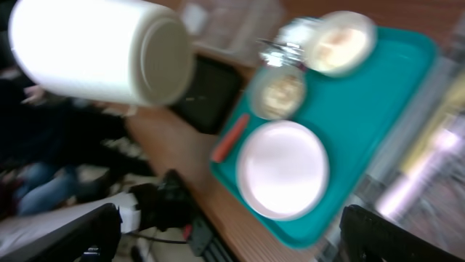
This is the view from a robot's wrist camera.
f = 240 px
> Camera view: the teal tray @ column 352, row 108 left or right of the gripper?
right
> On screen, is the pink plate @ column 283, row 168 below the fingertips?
no
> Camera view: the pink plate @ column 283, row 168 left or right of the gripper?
right
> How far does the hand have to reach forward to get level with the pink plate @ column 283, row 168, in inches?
12.4 in
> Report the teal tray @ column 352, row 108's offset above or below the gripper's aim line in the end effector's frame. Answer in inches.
down 2.5 in
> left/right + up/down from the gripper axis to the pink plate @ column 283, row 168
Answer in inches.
right 4.0 in and down 7.4 in
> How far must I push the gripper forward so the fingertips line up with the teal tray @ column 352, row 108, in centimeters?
31.9 cm
